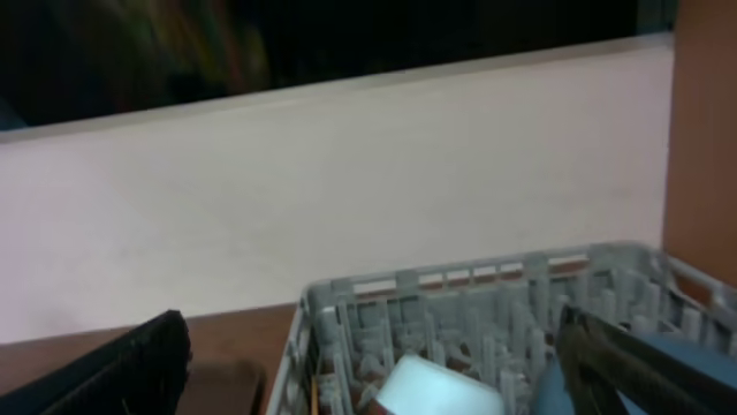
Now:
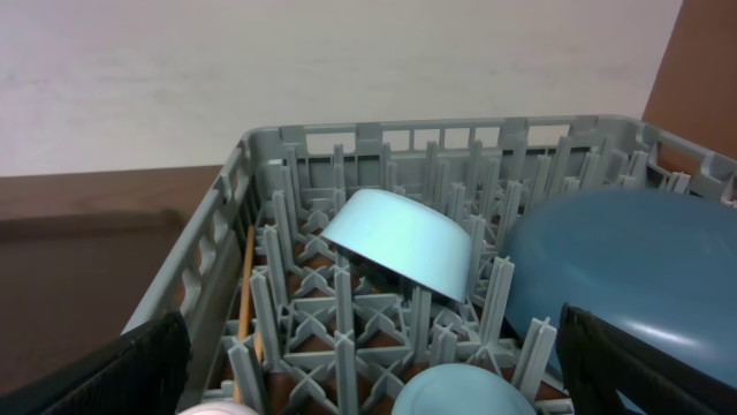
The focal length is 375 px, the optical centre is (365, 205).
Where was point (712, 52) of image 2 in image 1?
[706, 174]
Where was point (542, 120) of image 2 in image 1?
[559, 252]
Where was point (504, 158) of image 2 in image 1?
[531, 288]
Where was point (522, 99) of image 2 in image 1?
[541, 224]
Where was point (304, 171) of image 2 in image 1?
[354, 314]
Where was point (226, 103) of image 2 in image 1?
[284, 254]
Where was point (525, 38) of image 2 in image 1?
[534, 175]
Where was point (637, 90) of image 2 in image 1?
[649, 204]
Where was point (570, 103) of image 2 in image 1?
[587, 222]
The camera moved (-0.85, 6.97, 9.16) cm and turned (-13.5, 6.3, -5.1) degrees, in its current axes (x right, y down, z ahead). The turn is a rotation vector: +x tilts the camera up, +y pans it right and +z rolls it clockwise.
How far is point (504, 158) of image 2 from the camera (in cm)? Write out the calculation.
In image 1: (531, 288)
Lens distortion: small
Without the rotation = (531, 288) rotated by (13.5, -6.3, 5.1) degrees = (476, 209)
Disparity in y = 209 - 158 = 51 px
Pixels from centre = 209 - 205 = 4 px
Depth = (focal length * move down - pixels from centre * move ahead) / disparity = (375 * 6.97 - 4 * 9.16) / 51 = (2613.75 - 36.64) / 51 = 2577.11 / 51 = 50.5 cm
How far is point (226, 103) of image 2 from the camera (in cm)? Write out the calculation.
In image 1: (284, 254)
Lens distortion: small
Without the rotation = (284, 254) rotated by (13.5, -6.3, 5.1) degrees = (239, 156)
Disparity in y = 156 - 103 = 53 px
Pixels from centre = 156 - 205 = -49 px
Depth = (focal length * move down - pixels from centre * move ahead) / disparity = (375 * 6.97 - (-49) * 9.16) / 53 = (2613.75 - (-448.84)) / 53 = 3062.59 / 53 = 57.8 cm
